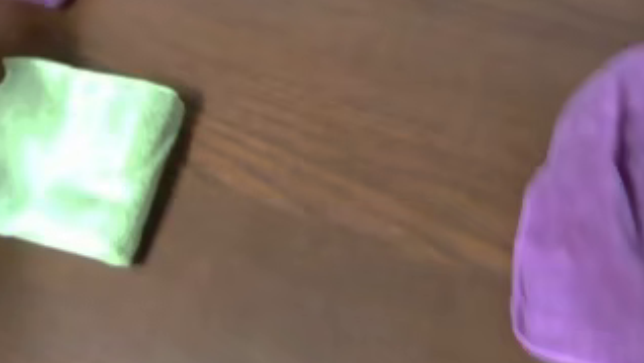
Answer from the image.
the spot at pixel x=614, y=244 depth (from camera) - 38.2 cm
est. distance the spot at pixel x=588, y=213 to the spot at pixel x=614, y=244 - 2.2 cm
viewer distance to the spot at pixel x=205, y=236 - 43.7 cm
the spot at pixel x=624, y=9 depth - 49.4 cm
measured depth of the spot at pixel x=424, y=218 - 43.0 cm
